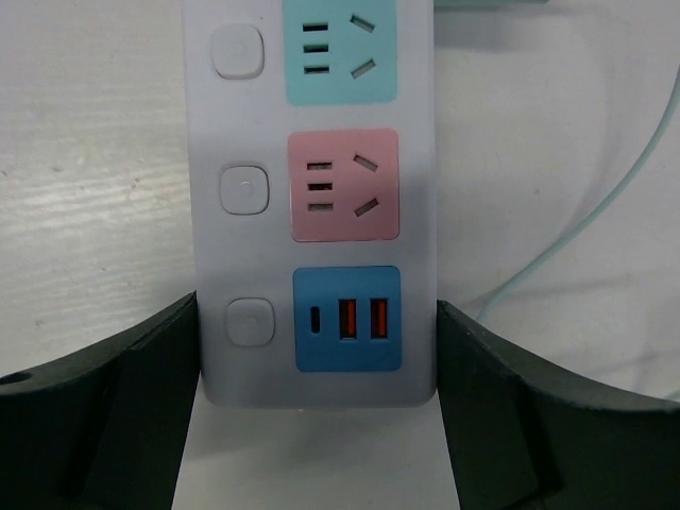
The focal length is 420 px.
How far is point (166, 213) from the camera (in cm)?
15.7
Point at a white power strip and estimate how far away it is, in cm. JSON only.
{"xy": [307, 201], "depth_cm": 13.0}
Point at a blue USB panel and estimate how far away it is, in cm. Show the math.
Position in the image: (346, 319)
Edge pixels: (294, 319), (401, 319)
Size in the image = 401 - 294 = 107 px
True size: about 3.4 cm
Distance = focal length * true size / size in the image = 420 * 3.4 / 107 = 13.3 cm
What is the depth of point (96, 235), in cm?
15.2
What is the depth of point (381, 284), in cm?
13.2
